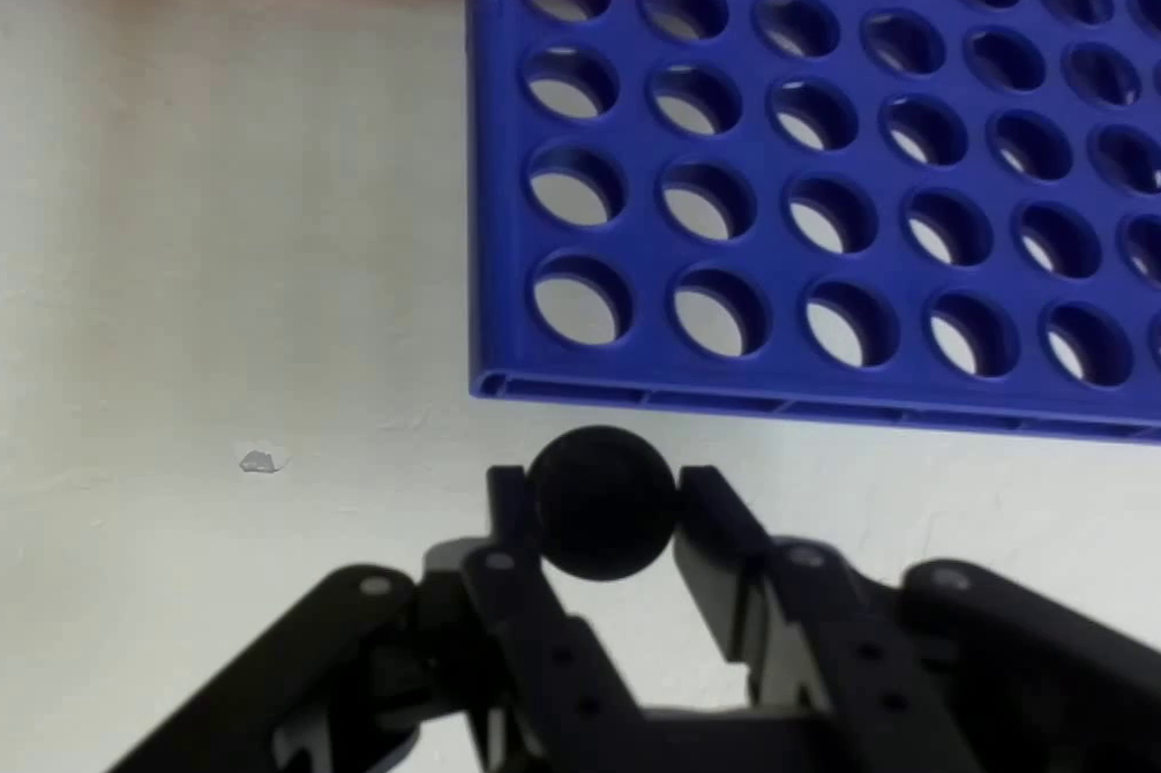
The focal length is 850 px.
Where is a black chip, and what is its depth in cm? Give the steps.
Pixel: (601, 504)
Opposite edges: (589, 426), (620, 579)
Span in the image = √((620 − 589)² + (579 − 426)²) = 156 px
Actual span ≈ 3.0 cm
Distance from the camera = focal length × actual span ÷ span in the image = 850 × 3.0 ÷ 156 = 16.3 cm
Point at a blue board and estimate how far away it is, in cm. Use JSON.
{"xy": [900, 275], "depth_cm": 19.7}
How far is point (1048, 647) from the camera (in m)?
0.104
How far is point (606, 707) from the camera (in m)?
0.088
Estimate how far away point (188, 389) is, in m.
0.326
